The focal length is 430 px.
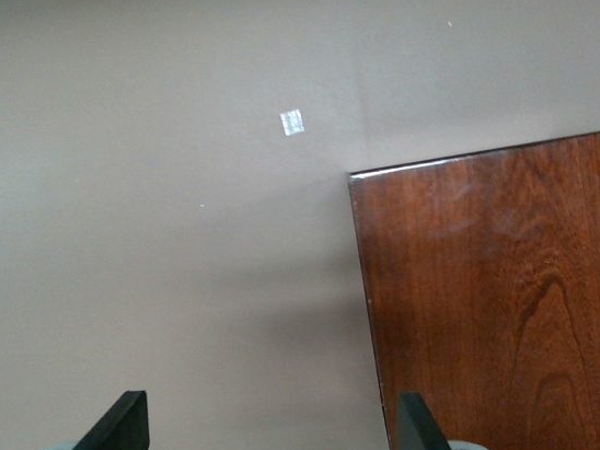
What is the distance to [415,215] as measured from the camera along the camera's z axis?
358mm

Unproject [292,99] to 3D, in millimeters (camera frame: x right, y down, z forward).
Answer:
(-9, -164, 560)

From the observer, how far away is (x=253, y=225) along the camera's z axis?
583 millimetres

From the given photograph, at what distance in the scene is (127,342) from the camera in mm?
617

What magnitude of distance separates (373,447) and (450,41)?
0.563 meters

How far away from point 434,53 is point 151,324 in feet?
1.746

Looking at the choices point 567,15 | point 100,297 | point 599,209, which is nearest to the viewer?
point 599,209

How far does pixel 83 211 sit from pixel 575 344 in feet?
1.997

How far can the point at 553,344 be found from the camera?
1.187 ft

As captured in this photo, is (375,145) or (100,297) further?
(100,297)

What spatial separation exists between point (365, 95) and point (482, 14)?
171 millimetres

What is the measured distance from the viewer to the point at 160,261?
1.967 feet

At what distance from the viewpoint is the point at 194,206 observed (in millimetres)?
587

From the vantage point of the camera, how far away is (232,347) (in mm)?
604

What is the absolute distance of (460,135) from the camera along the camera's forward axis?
54.7cm

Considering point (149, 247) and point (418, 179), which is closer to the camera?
point (418, 179)

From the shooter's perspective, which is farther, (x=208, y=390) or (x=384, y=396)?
(x=208, y=390)

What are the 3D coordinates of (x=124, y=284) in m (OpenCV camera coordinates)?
(-0.254, 0.086, 0.608)

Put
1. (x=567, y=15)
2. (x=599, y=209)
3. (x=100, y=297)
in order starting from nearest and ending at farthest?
(x=599, y=209) < (x=567, y=15) < (x=100, y=297)

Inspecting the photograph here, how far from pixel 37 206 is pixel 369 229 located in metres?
0.500

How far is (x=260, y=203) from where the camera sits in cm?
57.9

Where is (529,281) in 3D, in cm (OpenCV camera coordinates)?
(19.5, 4.9, 35.7)

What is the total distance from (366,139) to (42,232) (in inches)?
18.84
